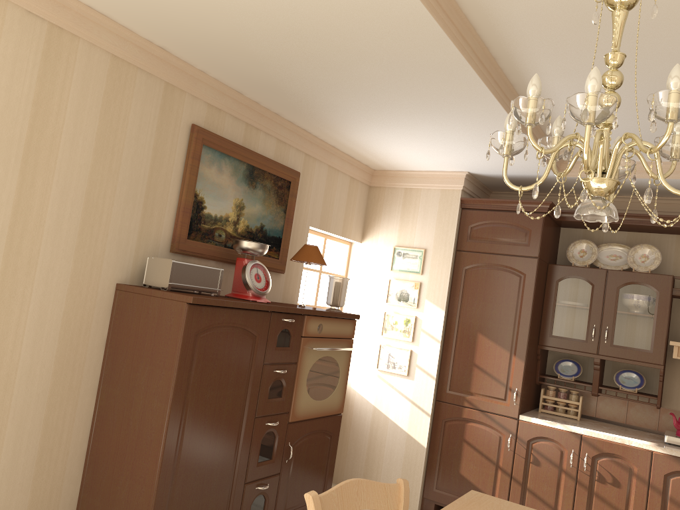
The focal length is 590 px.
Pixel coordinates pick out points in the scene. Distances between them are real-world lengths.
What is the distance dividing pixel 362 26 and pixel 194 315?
1397 millimetres

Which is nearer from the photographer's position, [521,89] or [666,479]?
[521,89]

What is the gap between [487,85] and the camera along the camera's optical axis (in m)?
2.71

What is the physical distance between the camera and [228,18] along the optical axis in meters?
2.42

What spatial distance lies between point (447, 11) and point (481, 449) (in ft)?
9.89

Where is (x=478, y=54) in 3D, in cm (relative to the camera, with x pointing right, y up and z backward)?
(59, 86, -252)

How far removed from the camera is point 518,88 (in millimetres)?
2943

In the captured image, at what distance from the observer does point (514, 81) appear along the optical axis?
2861mm

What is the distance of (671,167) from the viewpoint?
146 centimetres

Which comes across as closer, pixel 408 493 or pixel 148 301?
pixel 408 493

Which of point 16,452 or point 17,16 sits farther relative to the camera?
point 16,452

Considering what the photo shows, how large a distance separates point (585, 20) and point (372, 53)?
0.85 m

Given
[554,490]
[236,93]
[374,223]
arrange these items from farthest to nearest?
[374,223] → [554,490] → [236,93]

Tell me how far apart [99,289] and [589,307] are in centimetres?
322

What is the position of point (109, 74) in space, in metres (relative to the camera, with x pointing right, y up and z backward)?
(-1.04, 0.82, -2.67)

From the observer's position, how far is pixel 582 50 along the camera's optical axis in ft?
8.03

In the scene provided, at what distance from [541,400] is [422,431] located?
2.92ft

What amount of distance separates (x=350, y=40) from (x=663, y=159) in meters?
2.38

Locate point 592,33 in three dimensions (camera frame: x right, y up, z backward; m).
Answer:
(0.98, 0.86, -2.30)

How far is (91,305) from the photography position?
2696 mm

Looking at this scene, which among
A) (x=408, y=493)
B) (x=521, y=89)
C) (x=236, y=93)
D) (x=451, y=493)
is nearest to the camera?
(x=408, y=493)

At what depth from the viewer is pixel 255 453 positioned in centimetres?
305

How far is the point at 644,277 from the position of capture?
400 centimetres
